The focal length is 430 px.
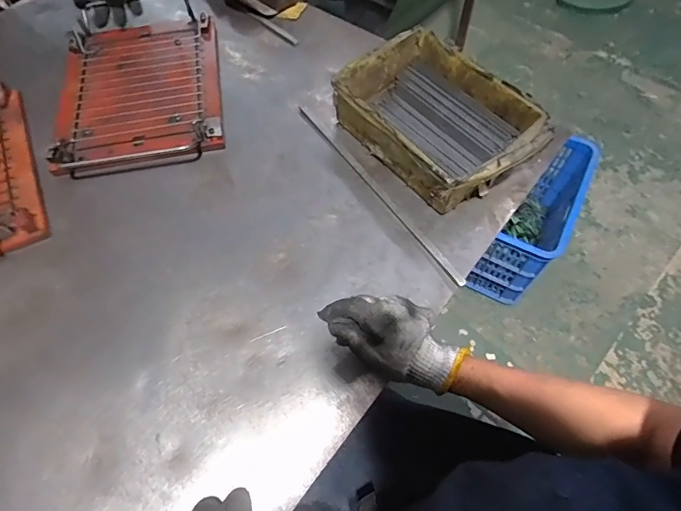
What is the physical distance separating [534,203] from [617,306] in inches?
15.03

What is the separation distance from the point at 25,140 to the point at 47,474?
47.2cm

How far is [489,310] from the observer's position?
1.232 metres

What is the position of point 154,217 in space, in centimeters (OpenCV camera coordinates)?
(-24.5, -5.0, 56.7)

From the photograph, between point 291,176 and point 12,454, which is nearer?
point 12,454

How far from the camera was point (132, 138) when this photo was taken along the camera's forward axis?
625mm

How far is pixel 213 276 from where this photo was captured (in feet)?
1.714

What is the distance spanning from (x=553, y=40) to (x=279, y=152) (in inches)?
68.71

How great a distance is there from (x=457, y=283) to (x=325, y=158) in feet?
0.827

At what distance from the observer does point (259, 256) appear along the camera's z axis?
0.541m

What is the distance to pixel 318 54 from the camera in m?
0.723

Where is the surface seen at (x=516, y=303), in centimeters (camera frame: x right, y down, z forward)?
(49.8, 13.5, 121.9)

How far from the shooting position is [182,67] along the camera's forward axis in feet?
2.291

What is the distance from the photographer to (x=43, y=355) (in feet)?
1.599

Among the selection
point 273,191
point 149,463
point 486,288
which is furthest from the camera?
point 486,288

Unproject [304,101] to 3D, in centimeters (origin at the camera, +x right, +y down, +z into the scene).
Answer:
(-5.6, -24.0, 66.8)

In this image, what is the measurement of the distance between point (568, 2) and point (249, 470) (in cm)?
240.9

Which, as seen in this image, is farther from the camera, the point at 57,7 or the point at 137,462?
the point at 57,7

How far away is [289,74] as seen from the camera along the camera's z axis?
0.706 m

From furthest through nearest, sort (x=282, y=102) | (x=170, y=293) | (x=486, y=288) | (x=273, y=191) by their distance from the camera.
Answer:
(x=486, y=288)
(x=282, y=102)
(x=273, y=191)
(x=170, y=293)

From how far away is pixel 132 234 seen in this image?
0.560 metres

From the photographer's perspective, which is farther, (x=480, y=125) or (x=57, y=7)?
(x=57, y=7)

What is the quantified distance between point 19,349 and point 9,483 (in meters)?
0.141
